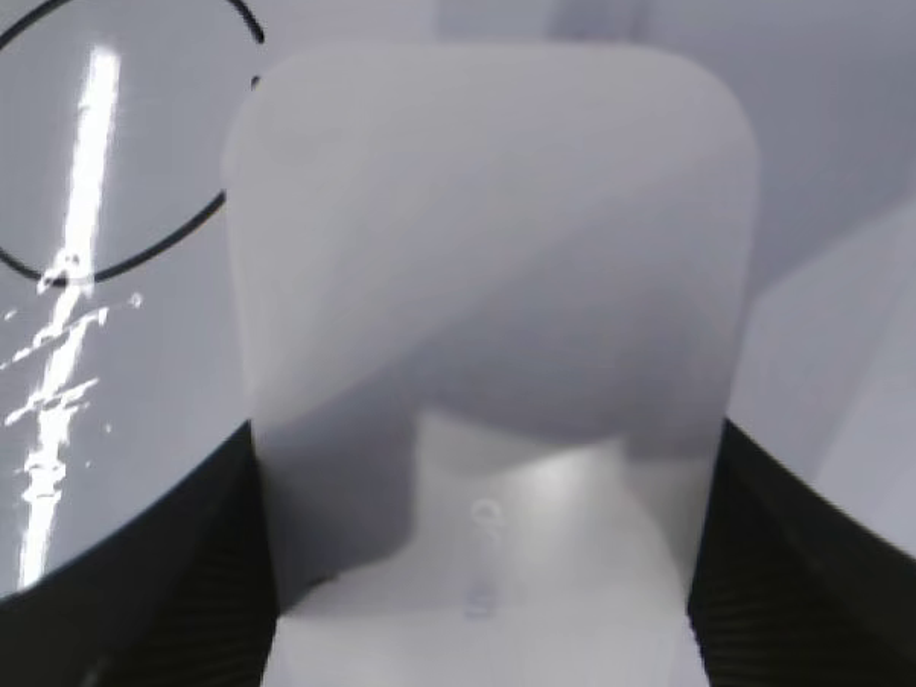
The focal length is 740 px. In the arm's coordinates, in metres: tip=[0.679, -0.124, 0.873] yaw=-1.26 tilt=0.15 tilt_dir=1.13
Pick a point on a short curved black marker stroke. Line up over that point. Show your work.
Short curved black marker stroke: at (22, 268)
Going straight down, the gripper lands at: (483, 451)
Error right in the image ≈ -0.114 m
Error up in the image ≈ 0.011 m
Image right, in the arm's axes = (cos(yaw), sin(yaw)) = (cos(-1.26), sin(-1.26)) = (0.306, -0.952)
Image up, in the arm's axes = (-sin(yaw), cos(yaw)) = (0.952, 0.306)
Move = error right · image right + error up · image up = -0.114 · (0.306, -0.952) + 0.011 · (0.952, 0.306) = (-0.024, 0.112) m
Target = tip + move = (0.679, -0.124) + (-0.024, 0.112) = (0.655, -0.012) m
Distance to move = √((-0.024)² + 0.112²) = 0.115 m
Lined up before moving (within 0.02 m)? 0.115 ≥ 0.02, so no
